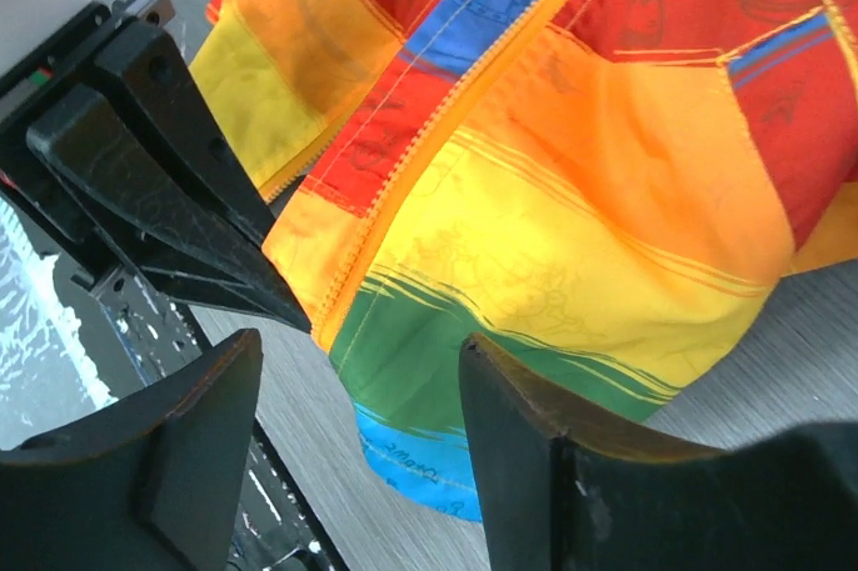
**Question:** The distance from the gripper fingertips to the orange zipper at pixel (x=474, y=83) is what?
a. 17.3 cm
b. 8.9 cm
**Answer:** b.

